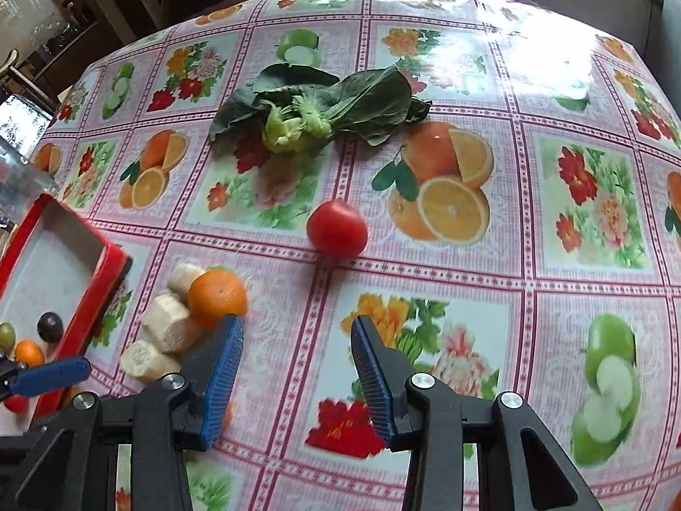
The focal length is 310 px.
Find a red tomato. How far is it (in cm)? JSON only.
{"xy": [335, 225], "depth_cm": 16.3}
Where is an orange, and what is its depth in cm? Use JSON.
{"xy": [217, 294], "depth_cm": 16.2}
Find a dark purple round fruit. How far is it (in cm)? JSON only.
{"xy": [51, 328], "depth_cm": 19.7}
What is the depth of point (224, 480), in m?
0.137
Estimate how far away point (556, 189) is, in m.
0.149
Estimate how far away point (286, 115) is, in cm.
21.7
